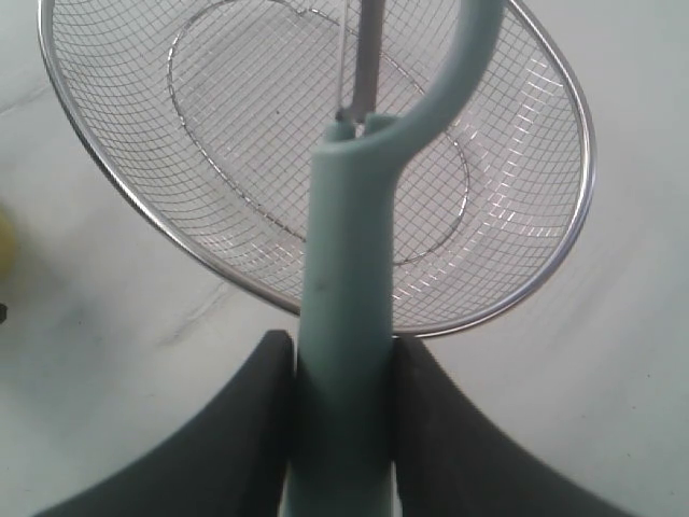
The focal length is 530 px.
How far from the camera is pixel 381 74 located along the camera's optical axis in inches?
12.85

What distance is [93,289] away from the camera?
29.7 centimetres

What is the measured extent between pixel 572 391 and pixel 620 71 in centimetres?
19.5

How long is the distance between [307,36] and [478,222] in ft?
0.52

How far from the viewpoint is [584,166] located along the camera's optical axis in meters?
0.24

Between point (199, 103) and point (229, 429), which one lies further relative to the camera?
point (199, 103)

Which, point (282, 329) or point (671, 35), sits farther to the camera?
point (671, 35)

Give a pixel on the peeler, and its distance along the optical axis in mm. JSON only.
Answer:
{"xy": [342, 303], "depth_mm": 103}

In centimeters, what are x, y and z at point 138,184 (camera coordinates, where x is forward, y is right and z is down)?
(27.7, -10.6, -2.7)

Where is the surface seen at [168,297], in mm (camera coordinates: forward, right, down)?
(295, -97, 34)

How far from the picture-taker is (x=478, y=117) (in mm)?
311

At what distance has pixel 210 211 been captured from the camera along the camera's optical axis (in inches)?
11.91

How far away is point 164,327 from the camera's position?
0.29 m

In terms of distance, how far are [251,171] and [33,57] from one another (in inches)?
6.30

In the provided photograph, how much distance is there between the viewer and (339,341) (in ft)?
0.34

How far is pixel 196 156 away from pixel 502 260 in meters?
0.18

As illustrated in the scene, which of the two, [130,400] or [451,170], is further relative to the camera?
[451,170]

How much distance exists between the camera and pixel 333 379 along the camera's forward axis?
4.01 inches
